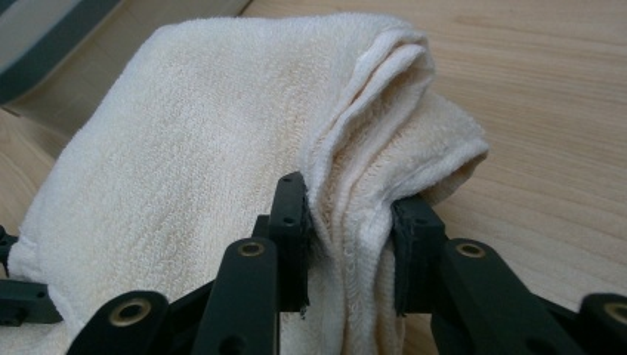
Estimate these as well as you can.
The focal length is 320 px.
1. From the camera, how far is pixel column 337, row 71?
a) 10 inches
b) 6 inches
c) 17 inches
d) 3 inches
d) 3 inches
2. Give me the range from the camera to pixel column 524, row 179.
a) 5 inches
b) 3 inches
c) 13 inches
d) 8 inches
a) 5 inches
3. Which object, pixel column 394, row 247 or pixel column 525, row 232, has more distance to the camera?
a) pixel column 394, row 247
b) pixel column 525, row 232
b) pixel column 525, row 232
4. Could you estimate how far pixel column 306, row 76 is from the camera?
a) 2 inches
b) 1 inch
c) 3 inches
c) 3 inches
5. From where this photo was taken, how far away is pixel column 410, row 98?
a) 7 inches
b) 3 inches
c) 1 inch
b) 3 inches
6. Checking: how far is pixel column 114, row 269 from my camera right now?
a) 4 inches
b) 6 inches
a) 4 inches
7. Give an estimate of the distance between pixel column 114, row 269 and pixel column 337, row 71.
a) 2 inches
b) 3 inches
b) 3 inches
